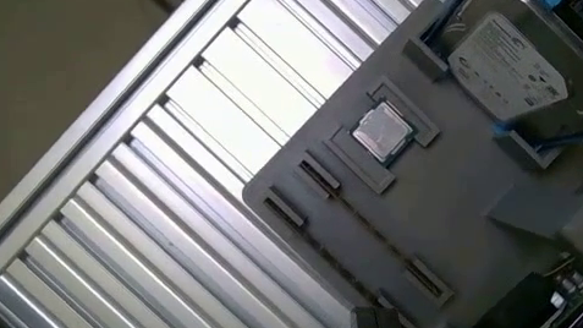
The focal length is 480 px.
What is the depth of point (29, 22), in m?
0.925
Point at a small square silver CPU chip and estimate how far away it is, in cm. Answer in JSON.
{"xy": [381, 131], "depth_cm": 34.2}
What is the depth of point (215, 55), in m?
0.360
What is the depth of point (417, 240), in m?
0.354
